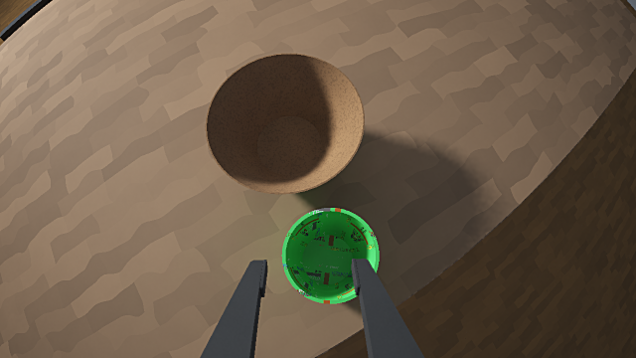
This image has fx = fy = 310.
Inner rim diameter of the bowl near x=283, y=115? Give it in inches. ~6.6 inches.
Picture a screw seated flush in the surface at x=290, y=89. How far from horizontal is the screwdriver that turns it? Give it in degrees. ~30°.
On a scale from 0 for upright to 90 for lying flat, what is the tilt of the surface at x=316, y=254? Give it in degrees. ~90°.
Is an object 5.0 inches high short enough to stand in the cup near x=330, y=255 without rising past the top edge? No.
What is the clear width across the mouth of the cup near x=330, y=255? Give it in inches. ~3.2 inches.
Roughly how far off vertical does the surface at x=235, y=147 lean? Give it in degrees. ~30°.
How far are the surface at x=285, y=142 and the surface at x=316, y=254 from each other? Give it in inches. ~5.7 inches.
